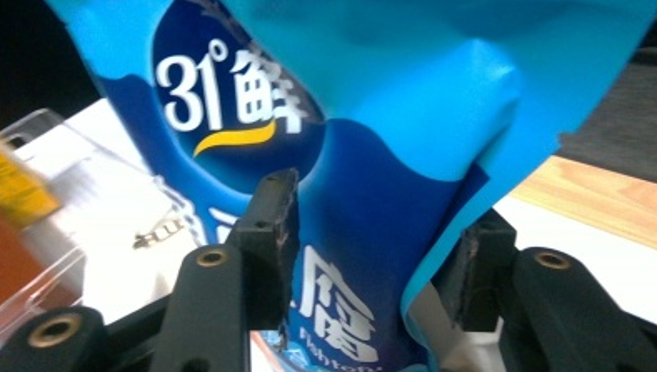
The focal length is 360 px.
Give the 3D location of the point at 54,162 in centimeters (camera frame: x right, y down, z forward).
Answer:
(-37.3, -3.2, 48.3)

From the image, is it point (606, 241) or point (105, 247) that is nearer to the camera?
point (105, 247)

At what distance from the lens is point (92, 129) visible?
52.9cm

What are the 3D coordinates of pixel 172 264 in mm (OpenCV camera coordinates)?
(-111, 56, 257)

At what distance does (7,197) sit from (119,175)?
0.348ft

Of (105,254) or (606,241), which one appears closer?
(105,254)

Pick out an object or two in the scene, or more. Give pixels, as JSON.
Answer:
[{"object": "blue bag", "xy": [362, 134]}]

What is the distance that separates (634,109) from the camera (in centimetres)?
121.4

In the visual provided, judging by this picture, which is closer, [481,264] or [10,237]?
[481,264]

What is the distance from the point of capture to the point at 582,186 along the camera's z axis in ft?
1.07

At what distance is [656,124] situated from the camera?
3.779ft

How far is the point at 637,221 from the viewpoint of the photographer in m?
0.29

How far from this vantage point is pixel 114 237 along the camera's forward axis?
256 millimetres

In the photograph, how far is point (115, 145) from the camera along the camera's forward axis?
1.591 feet

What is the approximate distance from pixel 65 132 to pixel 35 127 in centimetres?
4.8

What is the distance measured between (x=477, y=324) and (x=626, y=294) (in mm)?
236

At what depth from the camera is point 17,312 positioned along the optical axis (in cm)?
24.7

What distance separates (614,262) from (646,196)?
9.1cm
